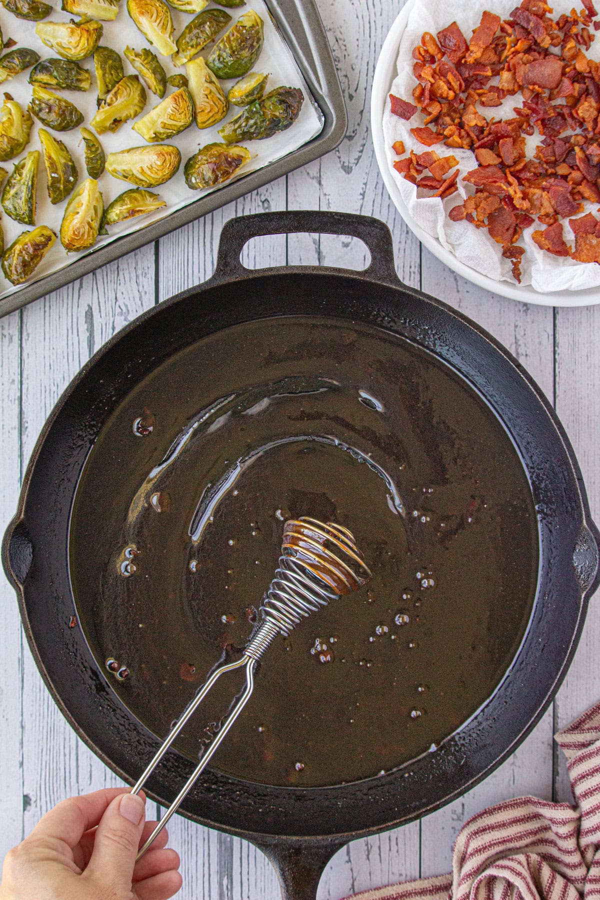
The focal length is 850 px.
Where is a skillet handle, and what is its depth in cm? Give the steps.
Position in the image: (306, 224)
Edge pixels: (221, 237), (390, 240)
Apparent span = √((390 - 221)² + (240 - 237)²) = 169 px
True span ≈ 9.1 cm
Distance = focal length · true span / apparent span = 850 · 9.1 / 169 = 45.8 cm
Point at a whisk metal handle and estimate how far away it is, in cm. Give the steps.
Position in the image: (189, 712)
Edge pixels: (137, 858), (268, 622)
Apparent span = √((268 - 137)² + (858 - 622)²) = 270 px
True span ≈ 14.1 cm
Distance = focal length · true span / apparent span = 850 · 14.1 / 270 = 44.4 cm
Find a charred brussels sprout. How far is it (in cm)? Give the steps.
Position in the image: (264, 116)
Edge pixels: (223, 139), (303, 95)
Apparent span = √((303 - 223)² + (139 - 95)²) = 91 px
True span ≈ 5.1 cm
Distance = focal length · true span / apparent span = 850 · 5.1 / 91 = 47.6 cm
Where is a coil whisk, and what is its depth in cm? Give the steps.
Position in the image: (280, 612)
Edge pixels: (139, 855), (342, 526)
Apparent span = √((342 - 139)² + (855 - 526)²) = 387 px
True span ≈ 21.3 cm
Distance = focal length · true span / apparent span = 850 · 21.3 / 387 = 46.8 cm
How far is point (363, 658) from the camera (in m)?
0.49
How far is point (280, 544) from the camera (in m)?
0.49
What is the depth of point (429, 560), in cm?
49.0
